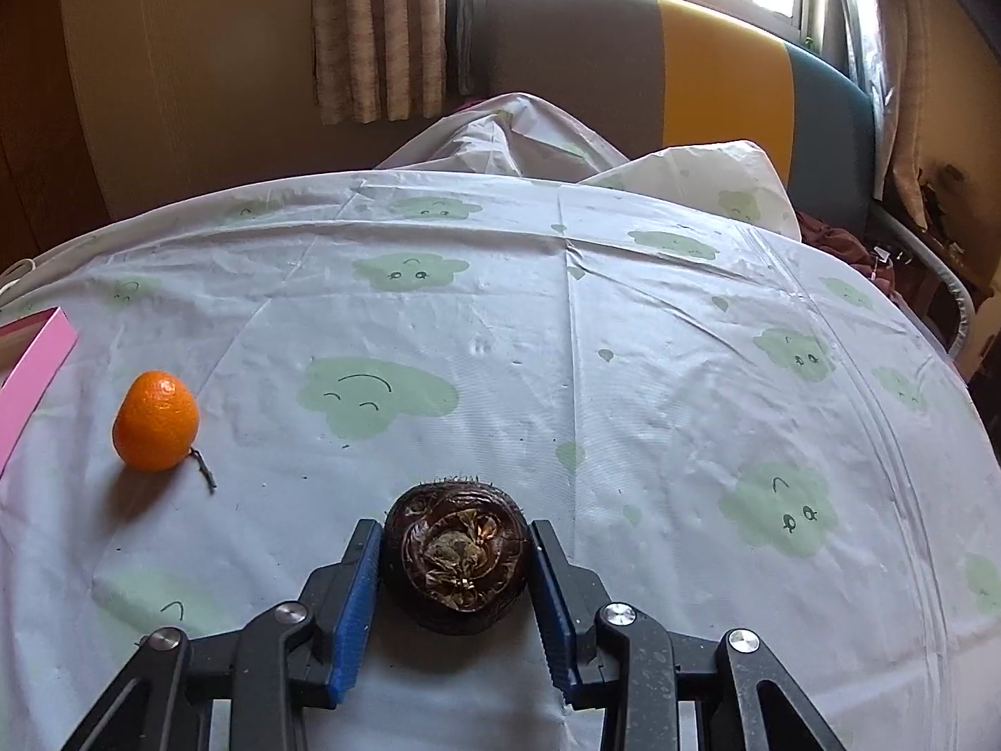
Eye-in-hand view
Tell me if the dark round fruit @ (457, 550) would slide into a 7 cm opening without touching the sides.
Yes
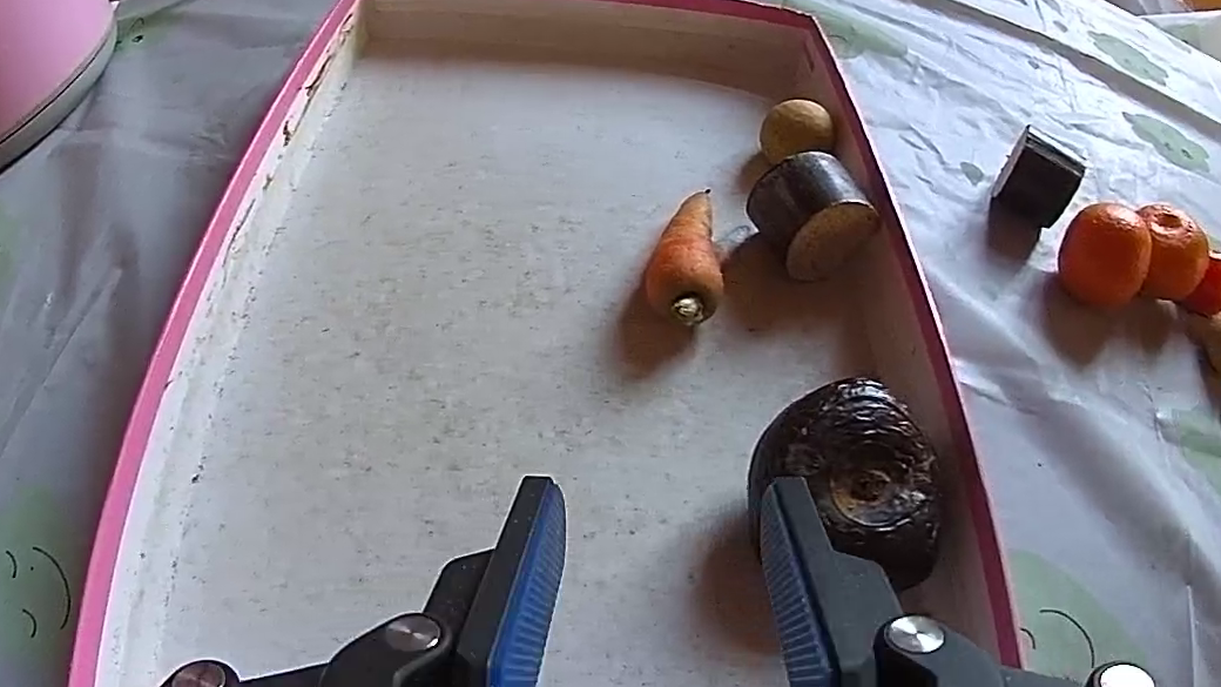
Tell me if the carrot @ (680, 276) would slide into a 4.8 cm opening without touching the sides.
Yes
